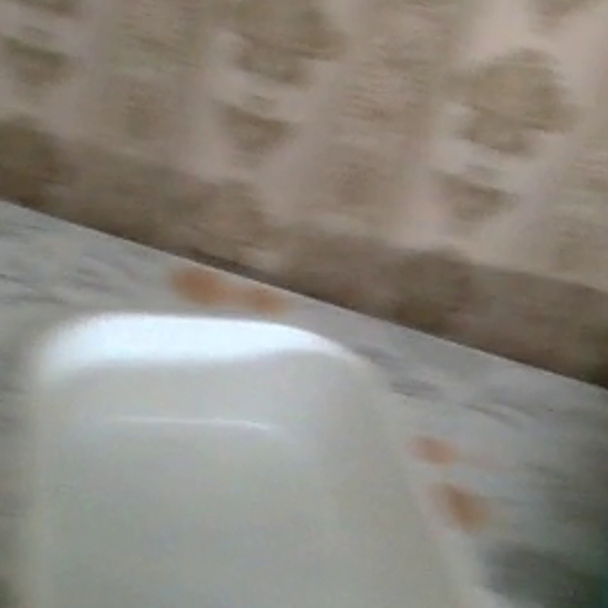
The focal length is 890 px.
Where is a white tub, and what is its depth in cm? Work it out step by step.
Location: (245, 586)
Endpoints: (19, 541), (449, 541)
Size in pixels = 449 - 19 = 430 px
Real size ~ 17.9 cm
Distance = focal length * real size / size in pixels = 890 * 17.9 / 430 = 37.0 cm
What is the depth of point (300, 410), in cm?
46.4
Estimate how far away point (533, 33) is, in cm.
49.7
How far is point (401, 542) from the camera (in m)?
0.390
